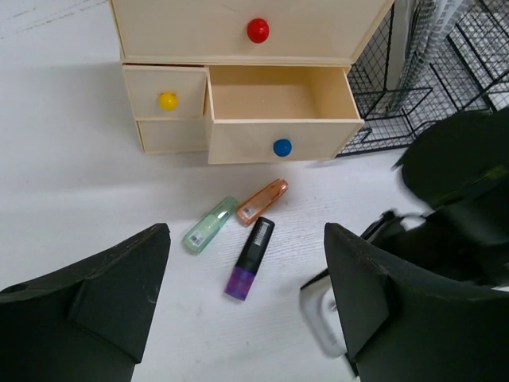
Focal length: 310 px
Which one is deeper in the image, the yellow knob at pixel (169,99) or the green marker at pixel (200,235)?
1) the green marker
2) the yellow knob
1) the green marker
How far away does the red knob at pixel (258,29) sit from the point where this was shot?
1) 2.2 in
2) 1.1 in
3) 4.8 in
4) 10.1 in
4) 10.1 in
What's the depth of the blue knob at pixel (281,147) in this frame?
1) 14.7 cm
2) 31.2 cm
2) 31.2 cm
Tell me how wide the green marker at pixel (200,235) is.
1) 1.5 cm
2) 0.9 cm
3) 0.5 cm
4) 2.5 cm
4) 2.5 cm
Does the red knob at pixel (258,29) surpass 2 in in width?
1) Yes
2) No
2) No
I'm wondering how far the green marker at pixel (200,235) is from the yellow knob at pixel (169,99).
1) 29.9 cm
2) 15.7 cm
2) 15.7 cm
